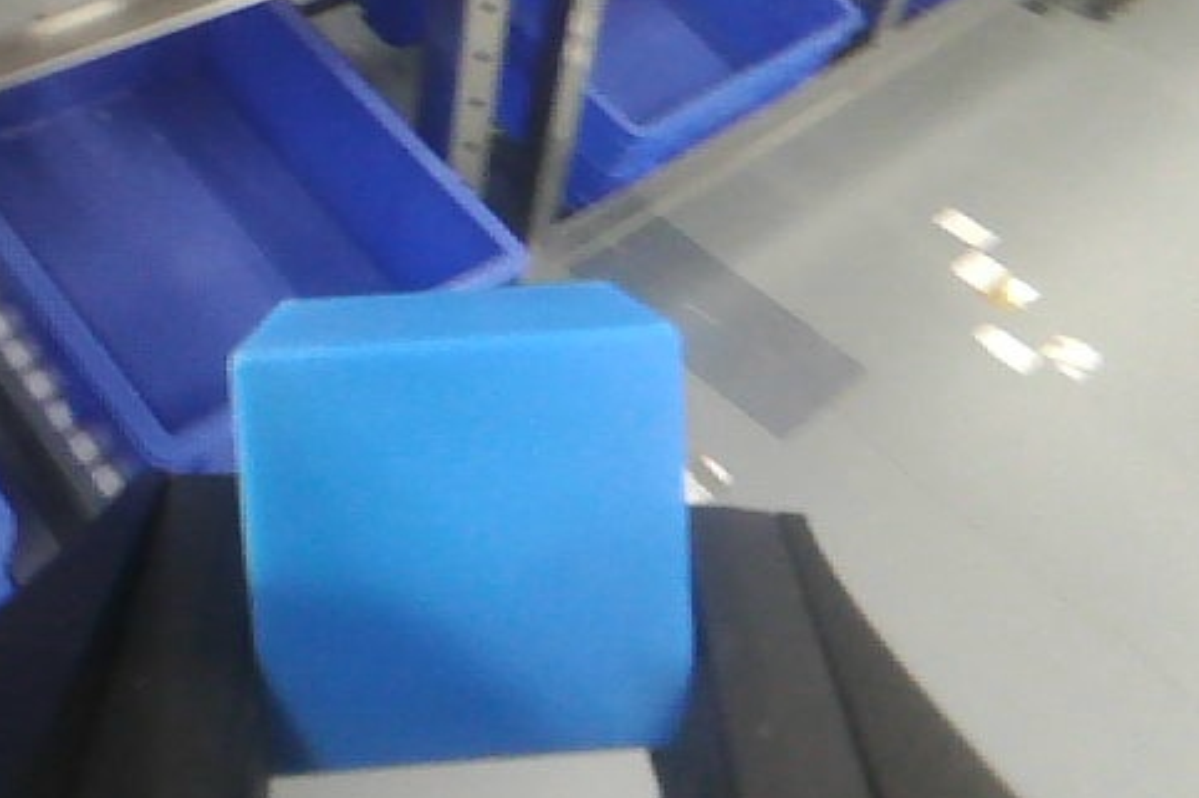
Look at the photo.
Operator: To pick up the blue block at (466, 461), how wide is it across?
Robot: ~0.035 meters
